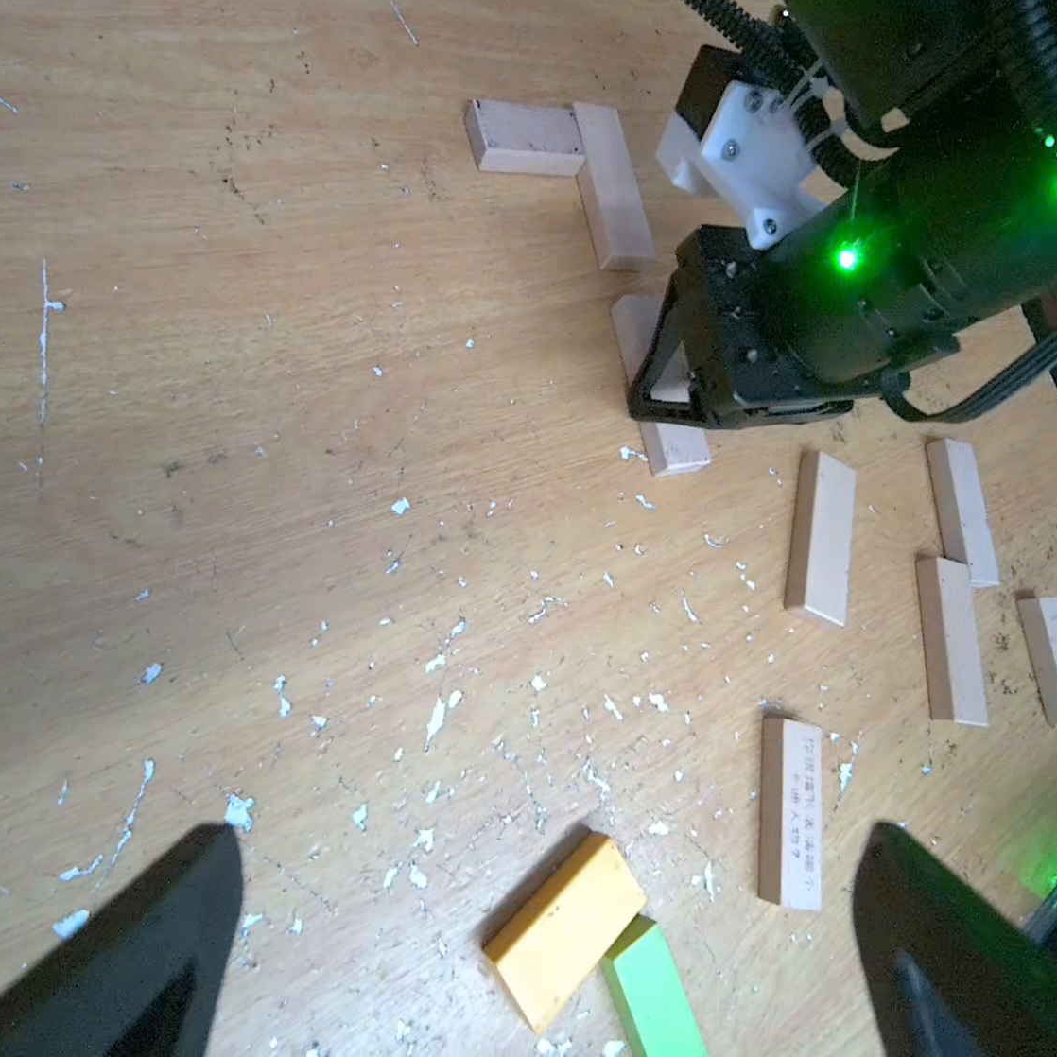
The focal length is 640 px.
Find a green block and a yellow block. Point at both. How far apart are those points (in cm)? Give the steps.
Green block: at (640, 964), depth ≈ 24.8 cm
Yellow block: at (545, 948), depth ≈ 23.2 cm
Difference across the image ≈ 4.0 cm
Depth difference = 24.8 − 23.2 = 1.6 cm
Total distance = √(difference across the image² + depth difference²) = √(4.0² + 1.6²) = 4.3 cm
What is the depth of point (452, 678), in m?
0.256
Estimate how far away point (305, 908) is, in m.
0.216
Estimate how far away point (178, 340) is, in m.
0.244
